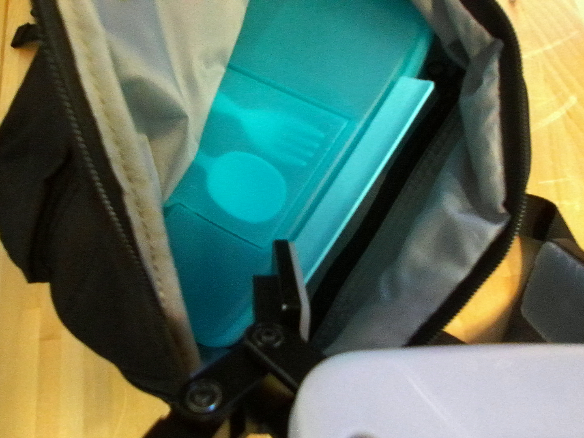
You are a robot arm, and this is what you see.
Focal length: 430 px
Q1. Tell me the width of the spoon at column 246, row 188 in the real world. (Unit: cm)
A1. Approx. 3.5 centimeters

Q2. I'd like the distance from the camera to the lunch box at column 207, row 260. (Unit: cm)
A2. Approx. 23.0 centimeters

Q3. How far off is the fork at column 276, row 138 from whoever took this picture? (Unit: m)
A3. Approx. 0.231 meters

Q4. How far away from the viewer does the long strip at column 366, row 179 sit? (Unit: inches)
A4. Approx. 8.2 inches

